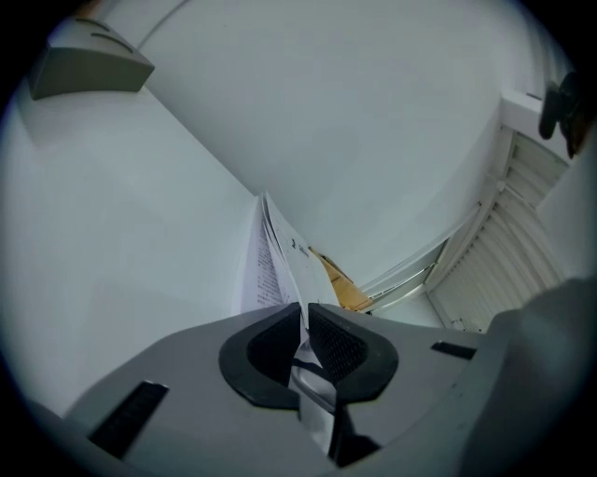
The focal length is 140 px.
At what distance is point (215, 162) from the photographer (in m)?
0.213

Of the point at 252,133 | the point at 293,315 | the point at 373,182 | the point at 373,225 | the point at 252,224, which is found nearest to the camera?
the point at 293,315

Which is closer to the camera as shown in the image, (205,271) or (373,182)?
(205,271)

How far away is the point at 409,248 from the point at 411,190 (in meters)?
0.646

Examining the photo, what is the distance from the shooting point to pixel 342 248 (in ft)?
2.414

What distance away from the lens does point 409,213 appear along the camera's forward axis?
67.5 cm

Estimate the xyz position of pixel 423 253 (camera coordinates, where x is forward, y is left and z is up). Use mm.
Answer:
(1112, -1201, -167)

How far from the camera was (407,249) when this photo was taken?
996 mm

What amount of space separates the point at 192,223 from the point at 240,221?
0.077m

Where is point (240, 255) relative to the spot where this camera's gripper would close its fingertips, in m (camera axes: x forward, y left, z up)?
(0.043, 0.078, 0.032)

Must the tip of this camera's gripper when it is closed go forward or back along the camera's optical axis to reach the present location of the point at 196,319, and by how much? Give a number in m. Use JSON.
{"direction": "back", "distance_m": 0.034}

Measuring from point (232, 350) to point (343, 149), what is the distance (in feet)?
1.609

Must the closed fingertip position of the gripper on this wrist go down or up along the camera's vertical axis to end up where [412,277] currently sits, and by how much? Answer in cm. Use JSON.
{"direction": "down", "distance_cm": 77.8}

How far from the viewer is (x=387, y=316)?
3.829 metres

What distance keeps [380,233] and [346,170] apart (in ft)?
1.516

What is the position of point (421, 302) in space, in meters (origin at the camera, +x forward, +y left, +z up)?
(3.539, -3.950, -2.163)

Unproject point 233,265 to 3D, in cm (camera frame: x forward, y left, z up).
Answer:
(13.7, 7.0, -3.0)

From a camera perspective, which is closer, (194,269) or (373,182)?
(194,269)

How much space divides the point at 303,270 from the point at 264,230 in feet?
0.328

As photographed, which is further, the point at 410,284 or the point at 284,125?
the point at 410,284

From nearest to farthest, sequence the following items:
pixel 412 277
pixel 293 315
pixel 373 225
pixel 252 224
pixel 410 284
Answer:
pixel 293 315
pixel 252 224
pixel 373 225
pixel 412 277
pixel 410 284

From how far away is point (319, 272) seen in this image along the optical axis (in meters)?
0.339

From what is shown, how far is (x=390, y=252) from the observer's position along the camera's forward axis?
0.947 meters

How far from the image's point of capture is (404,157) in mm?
431

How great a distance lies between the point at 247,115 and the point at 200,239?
34.4 centimetres

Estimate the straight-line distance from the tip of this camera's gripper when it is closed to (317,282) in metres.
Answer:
0.181

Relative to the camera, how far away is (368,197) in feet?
1.747
